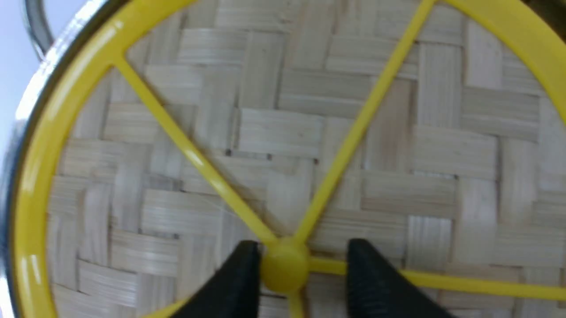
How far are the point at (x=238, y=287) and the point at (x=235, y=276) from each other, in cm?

approximately 0.5 cm

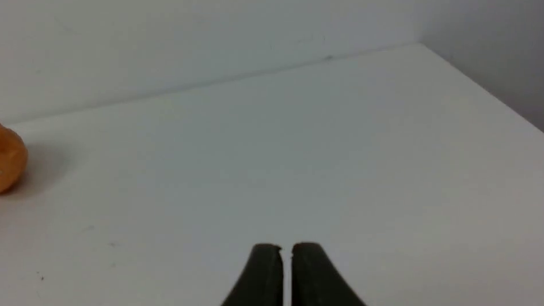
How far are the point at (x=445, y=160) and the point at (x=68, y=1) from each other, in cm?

approximately 39.1 cm

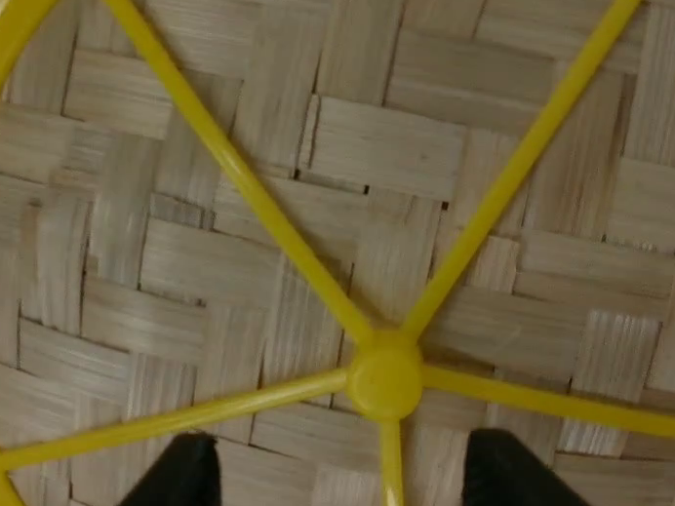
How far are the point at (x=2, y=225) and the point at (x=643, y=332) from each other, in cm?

approximately 13.5 cm

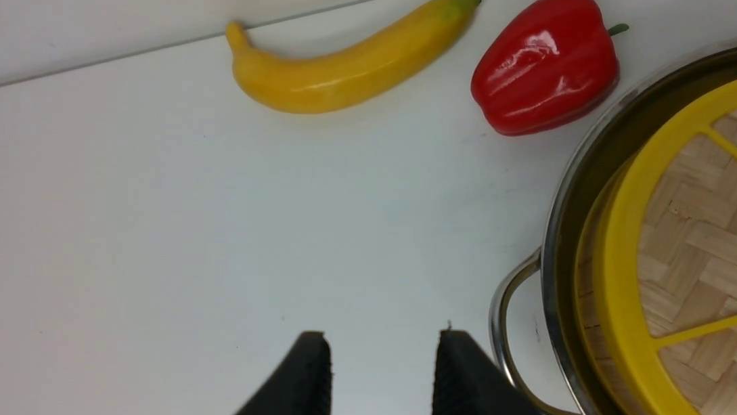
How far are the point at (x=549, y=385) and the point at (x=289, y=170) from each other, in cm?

approximately 22.9 cm

